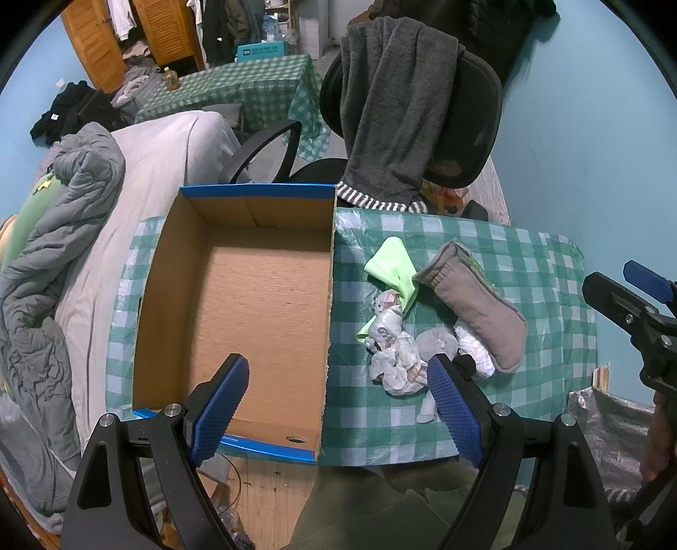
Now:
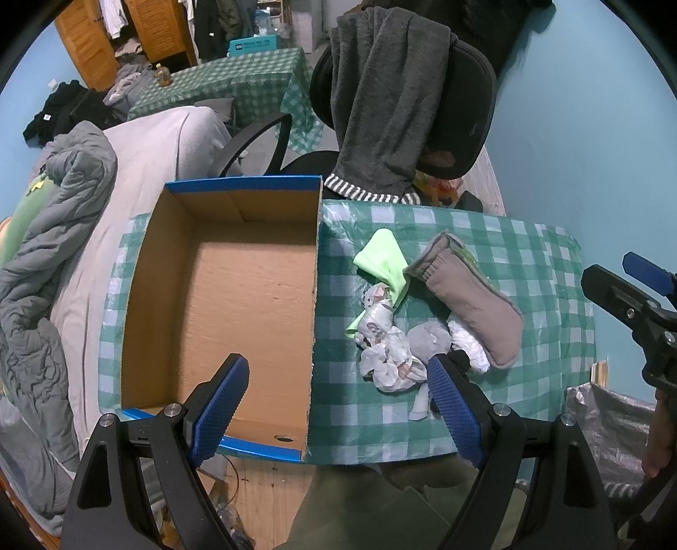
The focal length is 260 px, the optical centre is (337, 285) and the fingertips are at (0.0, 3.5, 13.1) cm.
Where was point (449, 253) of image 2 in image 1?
[457, 261]
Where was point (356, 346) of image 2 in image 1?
[366, 350]
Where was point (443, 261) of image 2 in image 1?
[451, 269]
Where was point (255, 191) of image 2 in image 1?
[269, 198]
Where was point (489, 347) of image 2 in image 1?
[494, 352]
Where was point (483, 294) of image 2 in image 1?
[489, 301]
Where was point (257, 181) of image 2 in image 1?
[272, 188]
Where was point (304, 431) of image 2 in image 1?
[317, 432]
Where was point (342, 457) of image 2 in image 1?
[351, 459]
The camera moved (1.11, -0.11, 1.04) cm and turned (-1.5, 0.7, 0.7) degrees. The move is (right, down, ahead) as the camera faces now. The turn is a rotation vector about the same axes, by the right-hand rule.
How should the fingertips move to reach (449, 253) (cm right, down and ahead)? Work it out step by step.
In image 1: (457, 261)
Lens distortion: small
With the camera's turn undone = (457, 261) rotated by (1.5, -0.7, -0.7) degrees = (453, 253)
Parallax in x = 453 − 449 = 4 px, too small to triangulate
Depth by eye ≈ 31.5 cm
Right of the camera ≈ 14.7 cm
Down from the camera ≈ -4.1 cm
From the fingertips = (right, down, depth) − fingertips = (14.7, -4.1, 31.5) − (0.0, 3.5, 13.1) = (14.7, -7.6, 18.4) cm
Between the fingers? no
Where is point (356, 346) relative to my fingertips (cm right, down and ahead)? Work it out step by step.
In image 1: (366, 350)
Lens distortion: small
With the camera's turn undone = (366, 350) rotated by (1.5, -0.7, -0.7) degrees = (363, 342)
Parallax in x = 363 − 356 = 7 px, too small to triangulate
Depth by eye ≈ 33.5 cm
Right of the camera ≈ 2.6 cm
Down from the camera ≈ 8.0 cm
From the fingertips = (right, down, depth) − fingertips = (2.6, 8.0, 33.5) − (0.0, 3.5, 13.1) = (2.6, 4.5, 20.4) cm
Between the fingers? no
